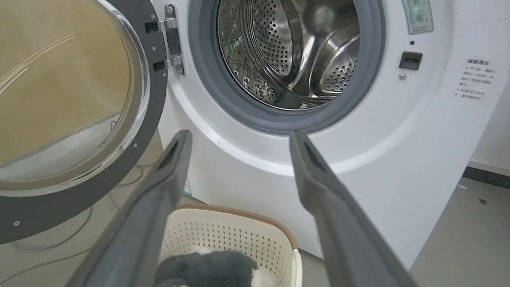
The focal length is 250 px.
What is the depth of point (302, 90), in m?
0.81
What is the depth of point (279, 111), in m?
0.48
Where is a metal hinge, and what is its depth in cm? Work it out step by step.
Position in the image: (169, 25)
Opposite edges: (165, 6), (174, 70)
Apparent span = sqrt((174 - 165)^2 + (70 - 6)^2) = 65 px
True span: about 12.6 cm
Distance = focal length * true span / apparent span = 250 * 12.6 / 65 = 48.5 cm
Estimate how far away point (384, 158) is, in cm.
36.8
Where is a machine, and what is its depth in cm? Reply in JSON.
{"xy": [242, 43], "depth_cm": 78.7}
